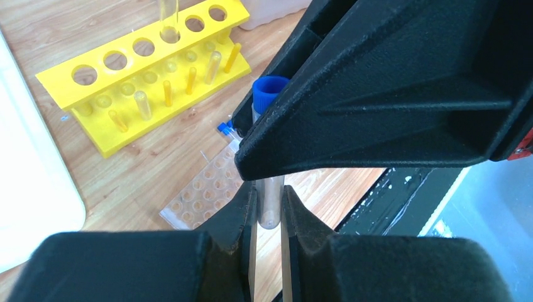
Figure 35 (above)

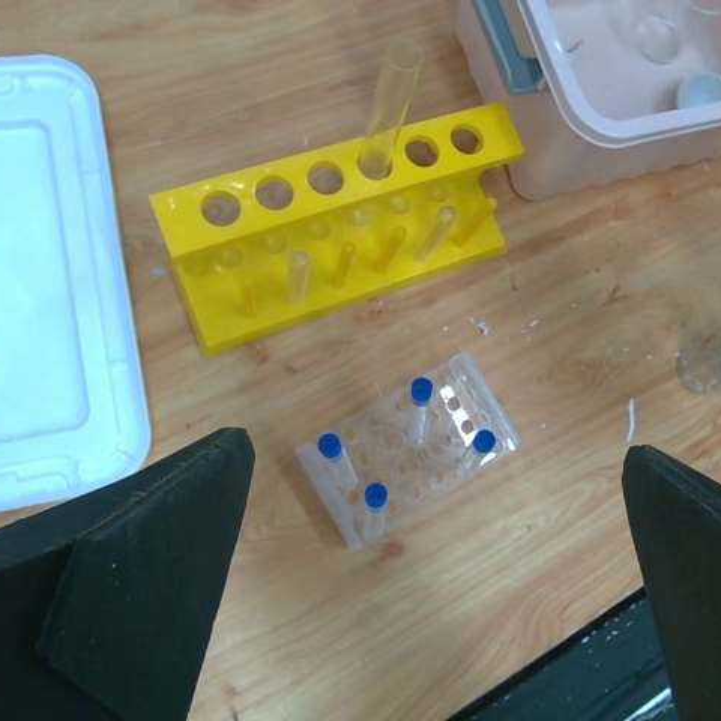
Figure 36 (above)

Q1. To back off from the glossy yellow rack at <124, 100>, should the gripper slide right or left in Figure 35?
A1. right

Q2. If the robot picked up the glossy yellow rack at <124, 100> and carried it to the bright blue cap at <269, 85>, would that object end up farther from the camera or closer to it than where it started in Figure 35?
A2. closer

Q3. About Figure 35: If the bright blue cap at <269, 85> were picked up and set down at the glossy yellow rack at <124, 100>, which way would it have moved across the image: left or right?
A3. left

